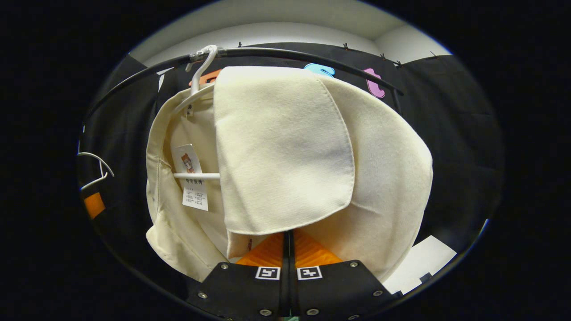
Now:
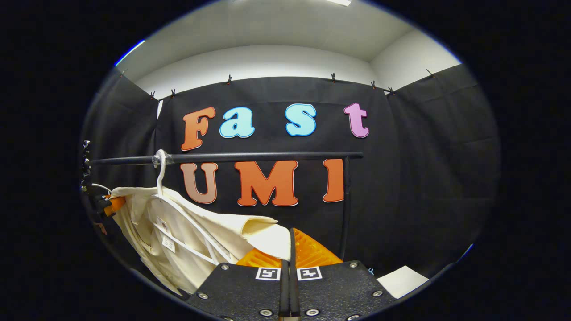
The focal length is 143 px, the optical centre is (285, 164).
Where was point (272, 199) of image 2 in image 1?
hidden
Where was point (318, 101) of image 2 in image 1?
[335, 63]
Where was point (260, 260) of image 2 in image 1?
on the gripper
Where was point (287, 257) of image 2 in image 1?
on the gripper
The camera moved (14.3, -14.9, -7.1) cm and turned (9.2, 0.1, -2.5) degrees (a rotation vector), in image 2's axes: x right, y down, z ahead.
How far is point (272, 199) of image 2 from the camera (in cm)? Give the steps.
Match in image 1: hidden, so can't triangulate
Estimated depth ≈ 84.6 cm
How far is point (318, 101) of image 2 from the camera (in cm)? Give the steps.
Match in image 1: (335, 63)
Lens distortion: too large to triangulate
Estimated depth ≈ 87.9 cm
